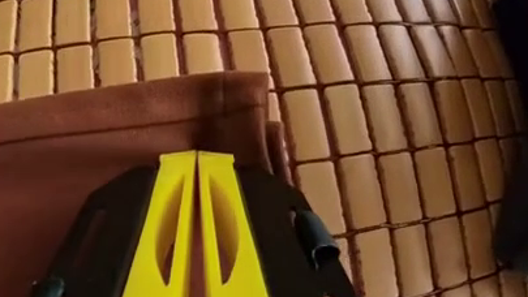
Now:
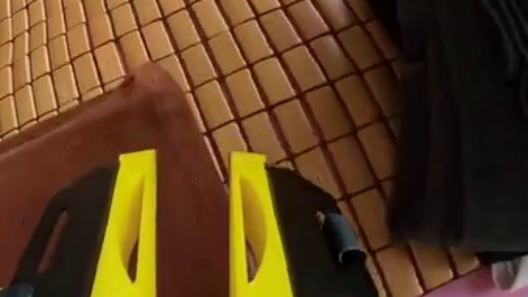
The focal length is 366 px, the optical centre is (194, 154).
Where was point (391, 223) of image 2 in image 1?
[498, 251]
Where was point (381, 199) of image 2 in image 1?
[488, 223]
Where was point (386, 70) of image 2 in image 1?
[498, 87]
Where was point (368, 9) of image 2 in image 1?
[488, 18]
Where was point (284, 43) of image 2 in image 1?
[414, 13]
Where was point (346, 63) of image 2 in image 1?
[470, 61]
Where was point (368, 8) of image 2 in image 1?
[488, 16]
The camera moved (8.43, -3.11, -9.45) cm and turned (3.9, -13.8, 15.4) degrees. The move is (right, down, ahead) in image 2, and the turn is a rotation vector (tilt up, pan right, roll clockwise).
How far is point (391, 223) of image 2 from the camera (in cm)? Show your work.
Same point in image 1: (498, 251)
Lens distortion: too large to triangulate
Estimated depth ≈ 19.6 cm
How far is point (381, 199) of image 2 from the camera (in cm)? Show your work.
Same point in image 1: (488, 223)
Lens distortion: too large to triangulate
Estimated depth ≈ 21.2 cm
